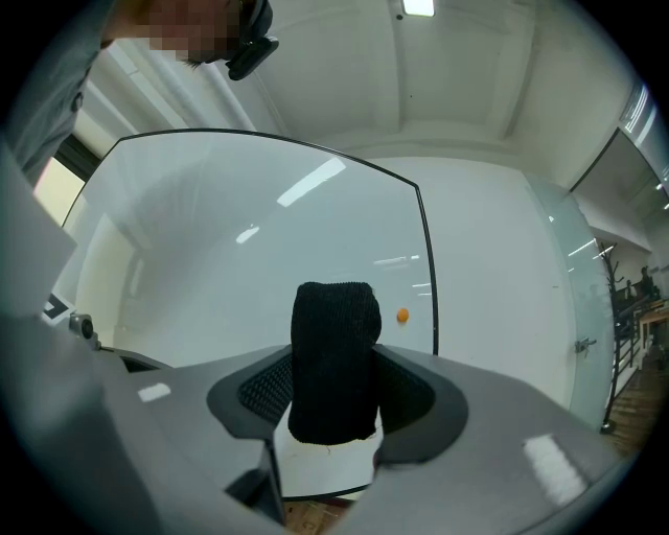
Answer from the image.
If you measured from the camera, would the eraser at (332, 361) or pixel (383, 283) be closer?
the eraser at (332, 361)
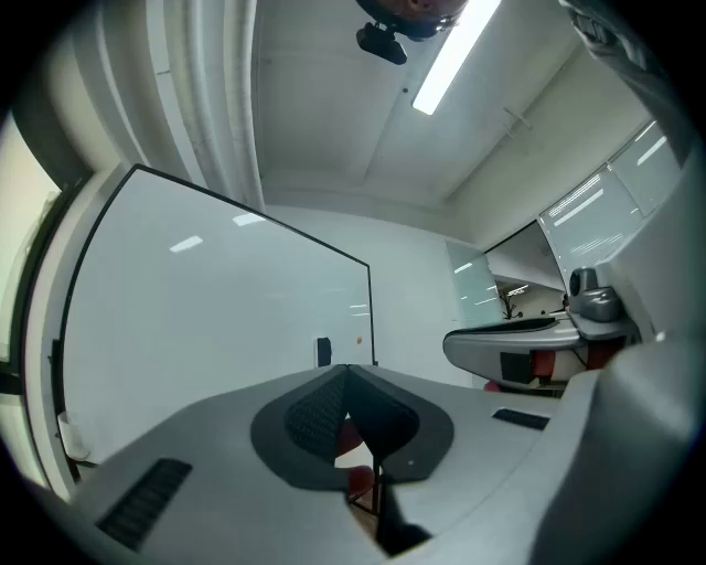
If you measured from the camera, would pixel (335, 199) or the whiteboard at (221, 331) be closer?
the whiteboard at (221, 331)
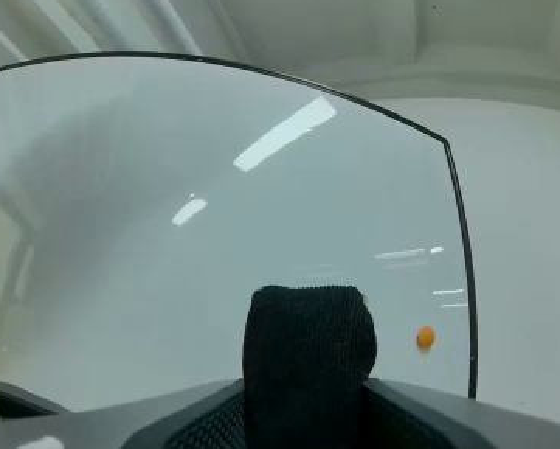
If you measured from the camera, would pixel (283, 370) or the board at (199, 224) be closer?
pixel (283, 370)
